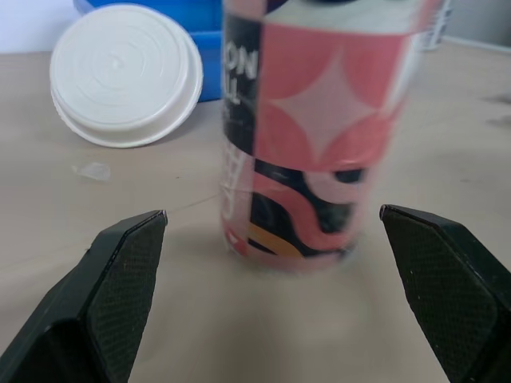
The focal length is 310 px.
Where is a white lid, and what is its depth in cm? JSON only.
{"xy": [126, 67], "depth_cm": 21.0}
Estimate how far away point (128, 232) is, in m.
0.076
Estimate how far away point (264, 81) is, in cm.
9.3
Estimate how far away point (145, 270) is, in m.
0.082
